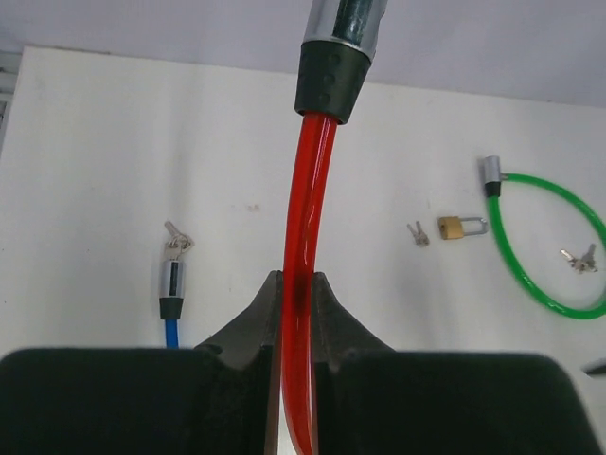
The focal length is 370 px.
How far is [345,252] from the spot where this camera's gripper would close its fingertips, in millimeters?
309

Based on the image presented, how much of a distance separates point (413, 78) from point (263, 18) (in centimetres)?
23.6

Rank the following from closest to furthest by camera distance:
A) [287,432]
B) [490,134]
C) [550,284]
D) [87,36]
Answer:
[287,432] → [87,36] → [550,284] → [490,134]

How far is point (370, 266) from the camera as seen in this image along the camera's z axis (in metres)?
0.455

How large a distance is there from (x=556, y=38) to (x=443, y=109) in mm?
158

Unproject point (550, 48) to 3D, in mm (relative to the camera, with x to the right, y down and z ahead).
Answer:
(332, -249, 492)

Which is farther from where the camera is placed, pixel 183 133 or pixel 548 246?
pixel 548 246

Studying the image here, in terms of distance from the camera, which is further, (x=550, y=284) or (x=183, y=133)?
(x=550, y=284)

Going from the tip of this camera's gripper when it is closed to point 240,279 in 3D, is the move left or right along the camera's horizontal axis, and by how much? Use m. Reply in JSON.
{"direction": "left", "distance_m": 0.071}

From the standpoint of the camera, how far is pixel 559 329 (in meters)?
0.483

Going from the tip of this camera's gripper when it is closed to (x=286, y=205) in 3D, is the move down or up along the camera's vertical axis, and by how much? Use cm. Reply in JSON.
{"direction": "up", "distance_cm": 5.3}

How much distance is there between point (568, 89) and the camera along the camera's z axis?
580 mm

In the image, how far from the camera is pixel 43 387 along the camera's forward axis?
0.032 metres

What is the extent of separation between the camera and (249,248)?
1.413 ft

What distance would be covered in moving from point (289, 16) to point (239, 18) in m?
0.058

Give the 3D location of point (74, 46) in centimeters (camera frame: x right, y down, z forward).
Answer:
(-28.9, -23.2, 45.4)

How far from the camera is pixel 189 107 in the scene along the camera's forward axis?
1.538 feet

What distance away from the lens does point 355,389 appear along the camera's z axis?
0.106 ft

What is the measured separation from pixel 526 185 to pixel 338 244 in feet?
1.034

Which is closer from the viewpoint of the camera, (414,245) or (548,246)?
(414,245)

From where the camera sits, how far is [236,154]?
0.463 meters

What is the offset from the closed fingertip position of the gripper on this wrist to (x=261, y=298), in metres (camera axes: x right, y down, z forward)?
(-0.010, 0.001, -0.037)

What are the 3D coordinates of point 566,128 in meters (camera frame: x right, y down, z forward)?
(0.429, -0.172, 0.598)

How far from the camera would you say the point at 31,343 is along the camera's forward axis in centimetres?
35.8

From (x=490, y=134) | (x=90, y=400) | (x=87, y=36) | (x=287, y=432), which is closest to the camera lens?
(x=90, y=400)

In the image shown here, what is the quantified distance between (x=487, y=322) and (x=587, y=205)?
0.887 feet

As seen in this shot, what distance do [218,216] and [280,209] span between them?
7.5 centimetres
